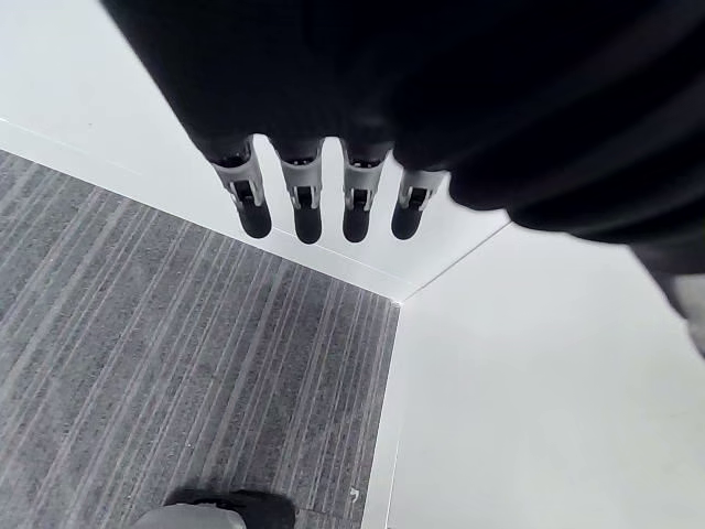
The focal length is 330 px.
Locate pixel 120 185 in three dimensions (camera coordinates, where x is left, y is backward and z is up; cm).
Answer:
(46.0, -64.3, 16.4)

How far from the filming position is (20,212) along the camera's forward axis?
59.6 cm

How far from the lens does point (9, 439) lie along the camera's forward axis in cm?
47.5

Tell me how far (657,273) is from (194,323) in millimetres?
655

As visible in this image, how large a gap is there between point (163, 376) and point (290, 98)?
628mm

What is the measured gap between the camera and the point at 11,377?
1.655ft

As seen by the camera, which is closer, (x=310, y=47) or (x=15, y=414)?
(x=310, y=47)

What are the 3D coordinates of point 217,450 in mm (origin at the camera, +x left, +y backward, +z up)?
(236, -551, -295)

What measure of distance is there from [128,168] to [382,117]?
68.9cm

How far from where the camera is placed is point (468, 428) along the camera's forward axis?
390 mm

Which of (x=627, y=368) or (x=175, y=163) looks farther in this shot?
(x=175, y=163)

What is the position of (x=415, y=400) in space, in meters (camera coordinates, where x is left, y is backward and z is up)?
(-0.089, -0.537, -0.207)

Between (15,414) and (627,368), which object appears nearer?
(627,368)

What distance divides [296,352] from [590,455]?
19.74 inches

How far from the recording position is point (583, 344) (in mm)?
283

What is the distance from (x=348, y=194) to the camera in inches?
5.95

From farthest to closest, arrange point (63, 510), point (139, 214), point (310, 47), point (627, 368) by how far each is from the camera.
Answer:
point (139, 214), point (63, 510), point (627, 368), point (310, 47)

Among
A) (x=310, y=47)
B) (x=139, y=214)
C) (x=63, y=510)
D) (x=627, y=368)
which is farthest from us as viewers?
(x=139, y=214)

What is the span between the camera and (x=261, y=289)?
26.63 inches

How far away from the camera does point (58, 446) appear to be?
0.491 m

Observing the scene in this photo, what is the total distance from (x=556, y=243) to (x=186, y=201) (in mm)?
621

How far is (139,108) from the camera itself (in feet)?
1.615

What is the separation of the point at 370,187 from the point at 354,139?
57 millimetres
